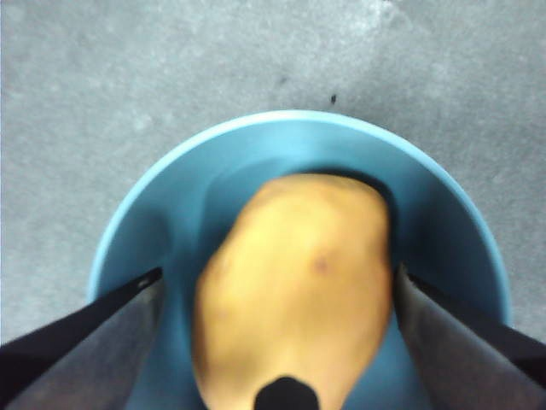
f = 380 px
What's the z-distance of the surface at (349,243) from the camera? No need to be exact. 113mm
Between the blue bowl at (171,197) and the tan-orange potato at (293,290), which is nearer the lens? the tan-orange potato
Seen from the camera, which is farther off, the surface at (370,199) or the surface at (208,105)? the surface at (208,105)
